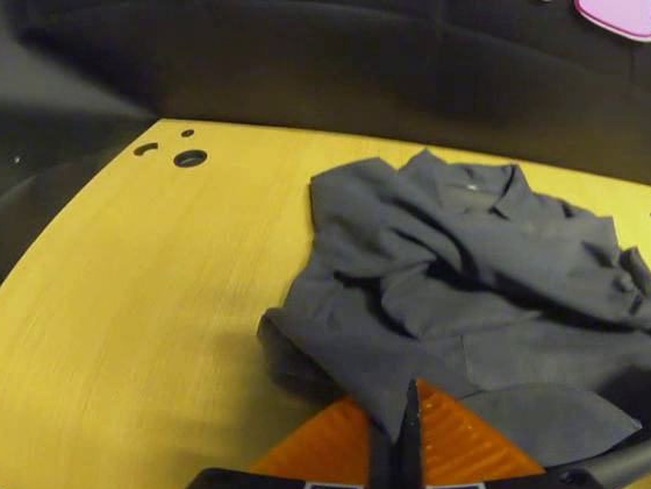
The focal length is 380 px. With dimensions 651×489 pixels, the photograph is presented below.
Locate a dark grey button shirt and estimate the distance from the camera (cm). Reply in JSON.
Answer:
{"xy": [469, 285], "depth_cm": 35.5}

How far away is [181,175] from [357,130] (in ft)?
0.963

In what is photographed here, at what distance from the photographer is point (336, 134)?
61.1 cm

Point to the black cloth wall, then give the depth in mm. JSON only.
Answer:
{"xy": [352, 51], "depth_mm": 449}

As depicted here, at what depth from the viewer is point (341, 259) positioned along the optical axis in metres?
0.358

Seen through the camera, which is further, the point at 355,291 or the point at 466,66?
the point at 466,66

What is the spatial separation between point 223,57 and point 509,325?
55.4 cm

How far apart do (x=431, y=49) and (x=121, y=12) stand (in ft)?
1.603

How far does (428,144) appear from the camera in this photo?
594 mm

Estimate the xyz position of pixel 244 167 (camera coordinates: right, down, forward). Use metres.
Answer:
(-0.123, -0.127, 0.535)

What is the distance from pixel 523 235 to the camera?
39.3 centimetres

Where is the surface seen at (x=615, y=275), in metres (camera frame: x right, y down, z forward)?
(0.329, 0.047, 0.332)

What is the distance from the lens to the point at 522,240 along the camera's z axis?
0.362 meters

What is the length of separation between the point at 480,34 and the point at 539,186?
306 millimetres

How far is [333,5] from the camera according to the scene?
387 millimetres

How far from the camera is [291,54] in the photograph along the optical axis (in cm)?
46.8

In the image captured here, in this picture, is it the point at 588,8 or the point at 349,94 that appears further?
the point at 349,94

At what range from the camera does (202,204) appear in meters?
0.473

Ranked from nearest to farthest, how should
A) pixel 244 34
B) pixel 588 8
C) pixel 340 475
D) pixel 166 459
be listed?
pixel 340 475, pixel 166 459, pixel 588 8, pixel 244 34

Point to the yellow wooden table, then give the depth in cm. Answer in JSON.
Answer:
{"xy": [119, 306], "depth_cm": 34.1}
